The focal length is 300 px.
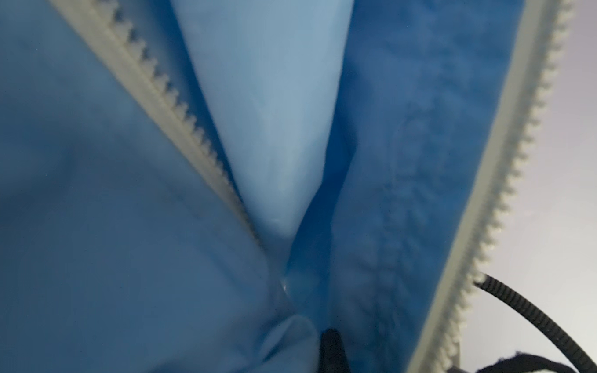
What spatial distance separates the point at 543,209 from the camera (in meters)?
0.534

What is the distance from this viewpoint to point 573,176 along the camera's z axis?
50.4 centimetres

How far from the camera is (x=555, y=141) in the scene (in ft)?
1.635

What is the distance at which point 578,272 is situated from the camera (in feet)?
1.786

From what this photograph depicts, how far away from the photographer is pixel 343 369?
0.243 ft

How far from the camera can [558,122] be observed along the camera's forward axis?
490mm

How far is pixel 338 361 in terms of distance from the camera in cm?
7.6
